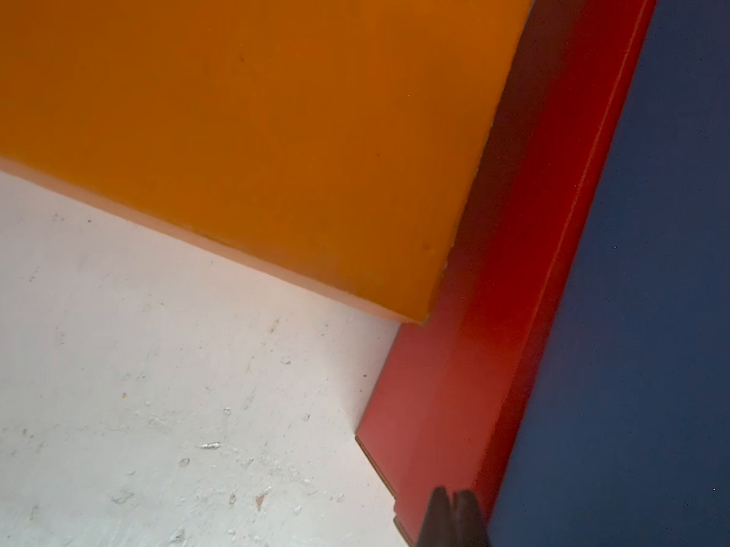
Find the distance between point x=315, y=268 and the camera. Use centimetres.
10.4 centimetres

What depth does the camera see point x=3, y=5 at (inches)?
3.6 inches

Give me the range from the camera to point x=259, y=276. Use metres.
0.215 metres

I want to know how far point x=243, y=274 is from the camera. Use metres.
0.213 metres

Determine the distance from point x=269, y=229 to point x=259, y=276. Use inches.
4.6 inches

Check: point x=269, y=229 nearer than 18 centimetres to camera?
yes

